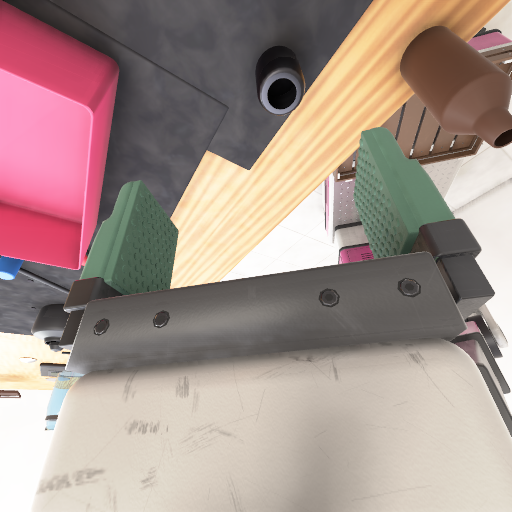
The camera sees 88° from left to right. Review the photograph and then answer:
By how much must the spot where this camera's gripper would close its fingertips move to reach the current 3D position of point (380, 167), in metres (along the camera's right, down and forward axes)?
(0.044, 0.002, -0.036)

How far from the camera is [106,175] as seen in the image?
45.2cm

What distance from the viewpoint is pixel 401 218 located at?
0.259ft

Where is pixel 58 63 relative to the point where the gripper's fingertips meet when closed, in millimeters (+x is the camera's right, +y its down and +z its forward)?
(-194, -158, 135)

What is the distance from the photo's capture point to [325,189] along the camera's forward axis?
4.258 feet

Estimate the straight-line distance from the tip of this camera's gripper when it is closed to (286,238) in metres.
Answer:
1.745

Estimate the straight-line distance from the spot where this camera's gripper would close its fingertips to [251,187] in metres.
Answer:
0.385

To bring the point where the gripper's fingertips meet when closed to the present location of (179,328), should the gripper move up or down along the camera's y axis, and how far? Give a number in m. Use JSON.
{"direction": "down", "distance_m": 0.050}

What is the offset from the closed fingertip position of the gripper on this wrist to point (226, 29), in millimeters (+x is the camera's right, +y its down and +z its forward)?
(-32, -223, 172)

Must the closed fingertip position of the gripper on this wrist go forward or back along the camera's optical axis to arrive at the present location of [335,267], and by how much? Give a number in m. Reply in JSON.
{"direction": "back", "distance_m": 0.061}

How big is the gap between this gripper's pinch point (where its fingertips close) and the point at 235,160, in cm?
34.1

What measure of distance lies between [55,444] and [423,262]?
9.2cm

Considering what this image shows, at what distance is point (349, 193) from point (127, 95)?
1029mm

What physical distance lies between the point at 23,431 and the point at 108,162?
11.045ft

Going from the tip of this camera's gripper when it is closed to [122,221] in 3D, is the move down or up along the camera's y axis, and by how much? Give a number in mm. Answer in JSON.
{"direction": "down", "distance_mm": 18}

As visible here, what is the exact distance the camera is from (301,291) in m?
0.065

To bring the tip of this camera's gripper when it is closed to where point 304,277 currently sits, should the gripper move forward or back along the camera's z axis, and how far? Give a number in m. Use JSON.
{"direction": "back", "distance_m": 0.060}

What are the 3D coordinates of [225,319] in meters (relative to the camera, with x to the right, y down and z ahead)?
(-0.008, 0.016, 0.066)

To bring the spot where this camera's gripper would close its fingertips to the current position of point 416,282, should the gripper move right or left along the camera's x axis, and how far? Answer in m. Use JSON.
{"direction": "right", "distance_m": 0.037}

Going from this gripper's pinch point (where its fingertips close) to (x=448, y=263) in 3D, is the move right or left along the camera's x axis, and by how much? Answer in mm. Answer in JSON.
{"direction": "right", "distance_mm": 51}
